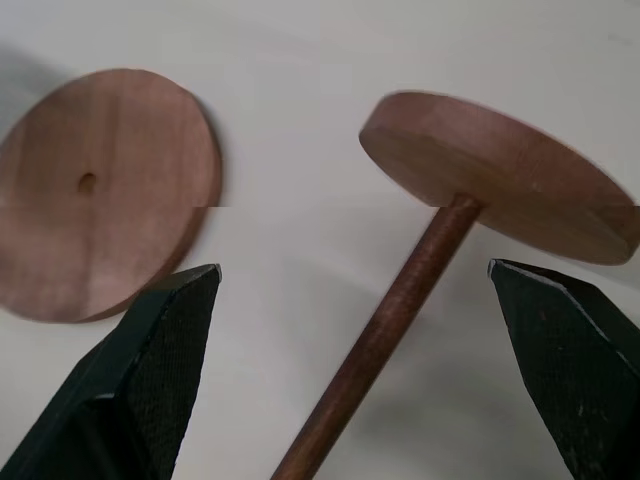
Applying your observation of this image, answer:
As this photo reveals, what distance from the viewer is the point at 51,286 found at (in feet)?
0.659

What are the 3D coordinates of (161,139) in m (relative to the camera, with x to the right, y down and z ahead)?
(-0.083, -0.054, 0.213)

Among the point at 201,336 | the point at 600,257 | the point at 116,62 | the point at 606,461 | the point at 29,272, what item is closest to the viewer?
the point at 606,461

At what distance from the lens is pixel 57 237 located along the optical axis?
208 mm

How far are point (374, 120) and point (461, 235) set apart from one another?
0.045 meters

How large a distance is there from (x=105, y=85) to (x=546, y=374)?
256 millimetres

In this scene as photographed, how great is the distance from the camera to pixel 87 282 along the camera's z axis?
7.78 inches

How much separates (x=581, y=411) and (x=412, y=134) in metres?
0.074

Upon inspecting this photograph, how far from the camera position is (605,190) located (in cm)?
8.8

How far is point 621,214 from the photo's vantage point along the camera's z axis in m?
0.090

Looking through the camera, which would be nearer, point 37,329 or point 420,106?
point 420,106

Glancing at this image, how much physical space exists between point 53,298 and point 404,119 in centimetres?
19.2

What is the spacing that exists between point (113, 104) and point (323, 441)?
8.30 inches

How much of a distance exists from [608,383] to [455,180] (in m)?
0.074

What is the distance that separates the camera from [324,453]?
12.0cm

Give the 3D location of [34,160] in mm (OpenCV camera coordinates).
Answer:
(-162, -46, 224)

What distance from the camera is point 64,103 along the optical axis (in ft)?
0.762

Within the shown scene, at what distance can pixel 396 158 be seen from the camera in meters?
0.137

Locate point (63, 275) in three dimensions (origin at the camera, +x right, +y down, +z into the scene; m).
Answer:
(-0.130, 0.018, 0.201)

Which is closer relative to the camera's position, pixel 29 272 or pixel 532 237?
pixel 532 237

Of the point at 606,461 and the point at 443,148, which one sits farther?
the point at 443,148

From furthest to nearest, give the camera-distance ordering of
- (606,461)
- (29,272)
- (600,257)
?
1. (29,272)
2. (600,257)
3. (606,461)

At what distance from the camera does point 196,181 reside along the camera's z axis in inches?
7.96
